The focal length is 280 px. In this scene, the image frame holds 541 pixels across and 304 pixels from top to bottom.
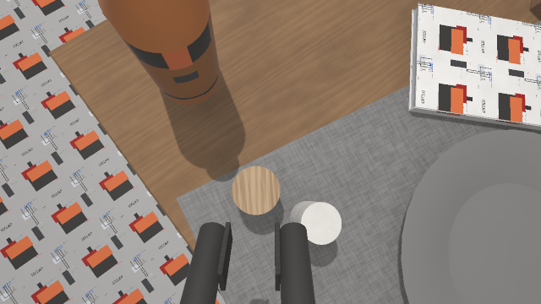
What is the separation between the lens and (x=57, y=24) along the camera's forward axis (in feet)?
3.136

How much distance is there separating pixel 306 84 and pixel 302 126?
0.149 feet

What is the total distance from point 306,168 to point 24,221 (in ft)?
3.217

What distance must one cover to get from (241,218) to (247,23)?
20.4 cm

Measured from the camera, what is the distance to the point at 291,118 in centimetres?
29.4

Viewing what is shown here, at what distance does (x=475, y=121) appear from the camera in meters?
0.315

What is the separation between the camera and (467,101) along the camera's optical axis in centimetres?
30.3

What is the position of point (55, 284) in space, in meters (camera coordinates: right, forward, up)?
(-0.635, 0.839, -0.390)

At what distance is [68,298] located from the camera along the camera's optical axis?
2.745 ft

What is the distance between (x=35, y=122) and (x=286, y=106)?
3.192 feet

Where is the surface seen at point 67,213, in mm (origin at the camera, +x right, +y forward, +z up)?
(-623, 871, -188)

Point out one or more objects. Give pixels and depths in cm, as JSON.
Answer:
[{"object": "plate", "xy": [477, 224], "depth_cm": 29.3}, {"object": "book", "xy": [475, 67], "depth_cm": 31.1}, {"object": "cylinder", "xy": [255, 190], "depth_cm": 24.0}, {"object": "bottle", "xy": [170, 44], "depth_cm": 17.4}]

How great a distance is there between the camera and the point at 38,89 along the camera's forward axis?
91.8cm

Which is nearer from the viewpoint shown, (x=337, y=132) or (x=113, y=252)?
(x=337, y=132)

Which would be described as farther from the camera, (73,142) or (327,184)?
(73,142)

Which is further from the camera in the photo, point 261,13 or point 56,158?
point 56,158

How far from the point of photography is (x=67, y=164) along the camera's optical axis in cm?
89.3

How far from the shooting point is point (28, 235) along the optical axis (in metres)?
0.851
